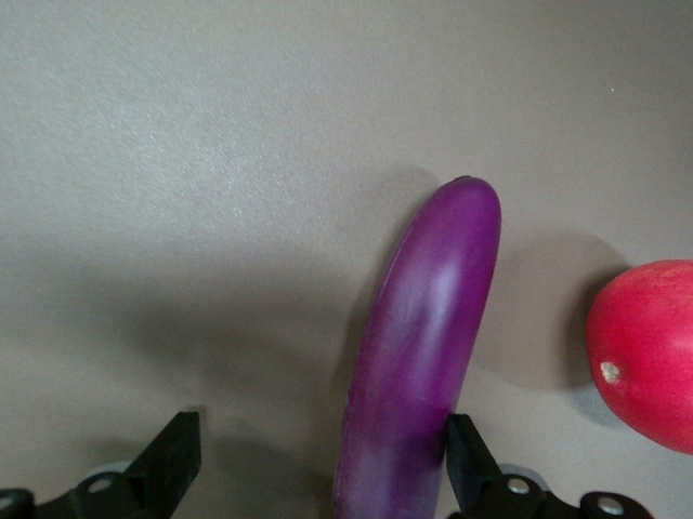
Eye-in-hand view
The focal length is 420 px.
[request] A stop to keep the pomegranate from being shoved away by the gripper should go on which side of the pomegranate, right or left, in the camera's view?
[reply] right
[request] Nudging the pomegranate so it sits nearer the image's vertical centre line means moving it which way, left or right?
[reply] left
